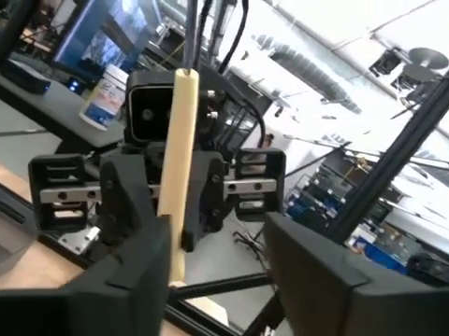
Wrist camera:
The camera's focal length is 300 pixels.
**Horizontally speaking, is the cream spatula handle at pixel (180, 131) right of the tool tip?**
no

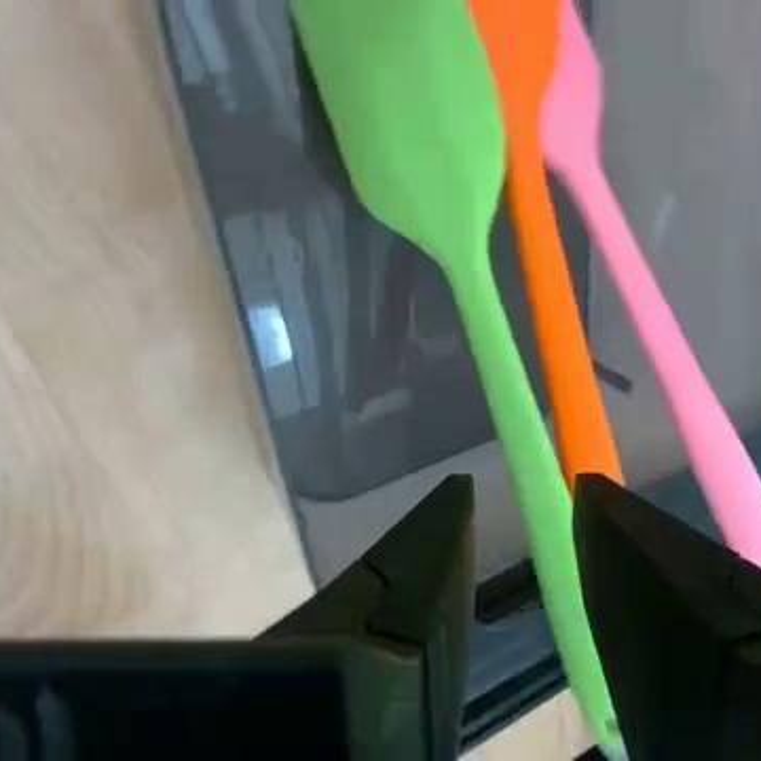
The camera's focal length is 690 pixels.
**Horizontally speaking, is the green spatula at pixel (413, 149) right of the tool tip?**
no

